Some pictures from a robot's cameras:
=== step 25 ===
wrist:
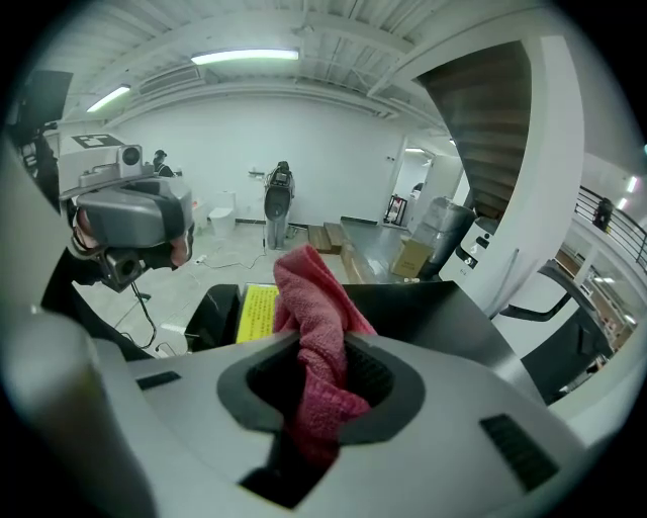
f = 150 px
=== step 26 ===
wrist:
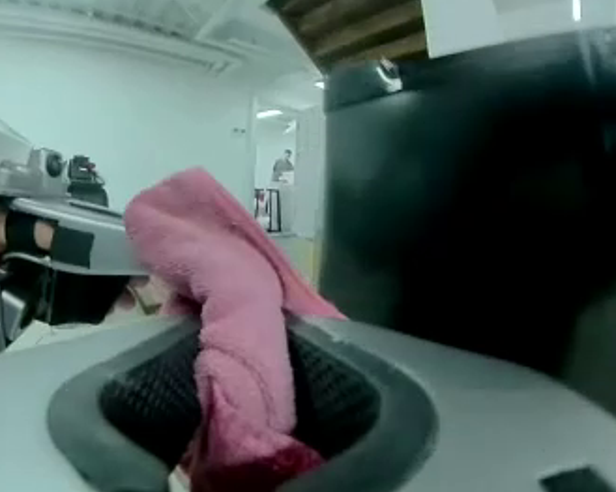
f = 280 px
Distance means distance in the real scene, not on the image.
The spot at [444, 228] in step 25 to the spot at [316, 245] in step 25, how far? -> 6.5 feet
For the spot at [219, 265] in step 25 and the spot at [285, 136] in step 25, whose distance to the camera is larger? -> the spot at [285, 136] in step 25
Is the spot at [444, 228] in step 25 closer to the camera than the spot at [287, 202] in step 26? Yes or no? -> yes
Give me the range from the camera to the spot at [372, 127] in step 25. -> 7.8 feet
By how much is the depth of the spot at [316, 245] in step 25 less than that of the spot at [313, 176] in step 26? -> 5.0 feet
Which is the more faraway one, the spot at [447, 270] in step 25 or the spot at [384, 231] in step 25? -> the spot at [384, 231] in step 25
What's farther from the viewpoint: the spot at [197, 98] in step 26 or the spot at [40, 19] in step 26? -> the spot at [197, 98] in step 26
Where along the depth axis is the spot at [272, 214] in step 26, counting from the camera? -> 15.4 feet
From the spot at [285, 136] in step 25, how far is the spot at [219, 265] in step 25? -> 8.1 feet
